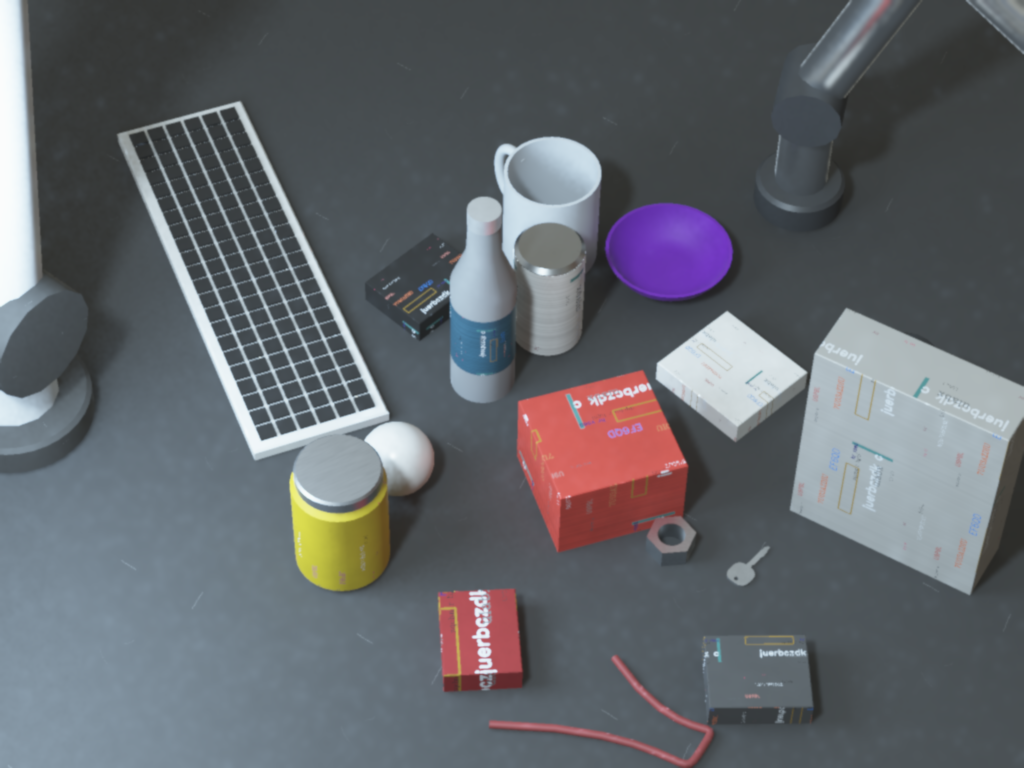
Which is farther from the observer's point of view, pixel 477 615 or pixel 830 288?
pixel 830 288

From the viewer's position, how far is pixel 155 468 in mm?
2469

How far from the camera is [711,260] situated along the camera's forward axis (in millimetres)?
2624

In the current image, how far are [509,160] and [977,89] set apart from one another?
539mm

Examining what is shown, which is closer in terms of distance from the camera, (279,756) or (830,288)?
(279,756)

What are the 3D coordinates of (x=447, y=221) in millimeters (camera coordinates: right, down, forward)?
(-63, -160, 2667)

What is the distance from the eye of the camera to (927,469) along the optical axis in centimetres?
230.3

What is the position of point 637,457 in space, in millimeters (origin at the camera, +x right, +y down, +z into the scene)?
(110, 64, 2383)

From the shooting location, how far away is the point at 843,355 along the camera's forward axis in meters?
2.277

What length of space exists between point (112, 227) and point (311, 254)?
0.203 metres

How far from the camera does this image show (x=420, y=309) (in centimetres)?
255.9

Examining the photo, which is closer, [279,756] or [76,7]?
[279,756]

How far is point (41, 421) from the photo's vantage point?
8.060 ft

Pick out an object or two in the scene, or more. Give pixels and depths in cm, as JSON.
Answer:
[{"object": "box", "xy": [416, 287], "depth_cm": 257.7}, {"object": "keyboard", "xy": [251, 281], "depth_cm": 259.1}]

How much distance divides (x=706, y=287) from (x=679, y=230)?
9.5 cm

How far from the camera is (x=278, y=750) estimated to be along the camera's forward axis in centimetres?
228.2

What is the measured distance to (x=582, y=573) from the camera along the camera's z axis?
240.2 centimetres

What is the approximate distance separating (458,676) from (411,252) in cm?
48.3
